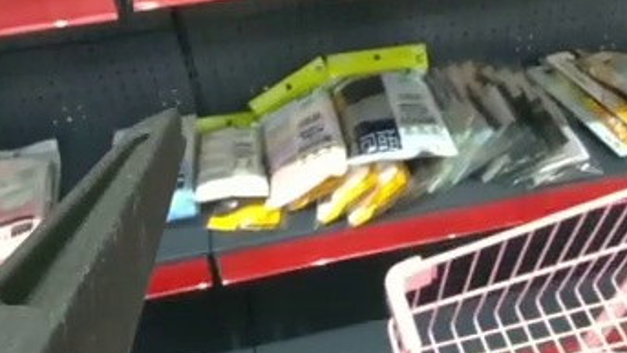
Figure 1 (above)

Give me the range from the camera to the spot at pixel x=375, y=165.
About 82.5 centimetres.

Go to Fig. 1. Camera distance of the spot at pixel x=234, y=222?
About 86.9 centimetres.

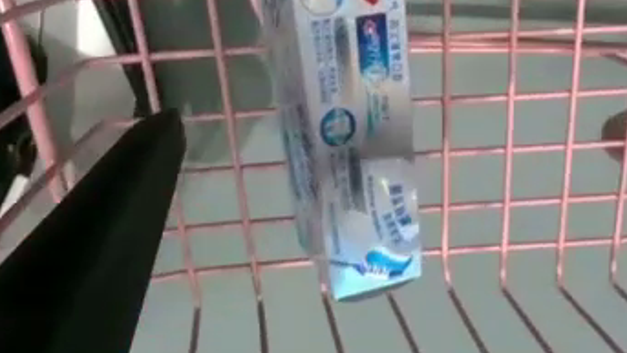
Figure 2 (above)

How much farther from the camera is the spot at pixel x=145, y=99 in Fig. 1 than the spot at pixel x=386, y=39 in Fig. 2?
85.7 centimetres.

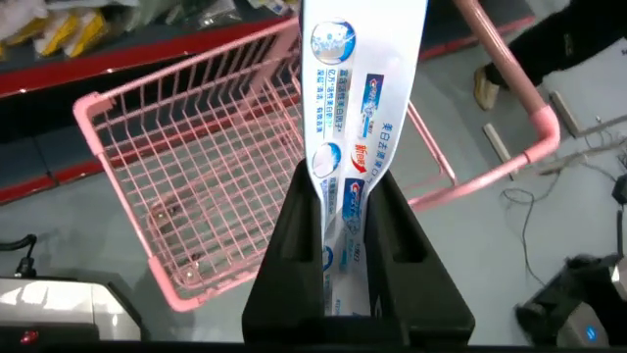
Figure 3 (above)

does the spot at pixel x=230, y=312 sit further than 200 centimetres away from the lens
No.

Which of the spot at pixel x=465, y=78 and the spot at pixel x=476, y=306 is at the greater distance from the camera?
The spot at pixel x=465, y=78.

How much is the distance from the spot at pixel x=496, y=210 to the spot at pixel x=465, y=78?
About 72.3 centimetres.

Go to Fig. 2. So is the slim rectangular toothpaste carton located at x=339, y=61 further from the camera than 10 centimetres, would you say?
Yes.

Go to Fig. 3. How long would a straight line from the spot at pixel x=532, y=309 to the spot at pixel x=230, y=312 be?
About 127.2 centimetres.

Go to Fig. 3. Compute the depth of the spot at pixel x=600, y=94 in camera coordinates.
About 216.4 centimetres.

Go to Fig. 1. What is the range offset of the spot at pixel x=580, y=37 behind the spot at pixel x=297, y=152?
About 15.3 centimetres.

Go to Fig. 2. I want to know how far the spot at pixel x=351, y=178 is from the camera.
About 18.2 centimetres.

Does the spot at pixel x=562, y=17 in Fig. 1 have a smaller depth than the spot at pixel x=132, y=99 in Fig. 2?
No.

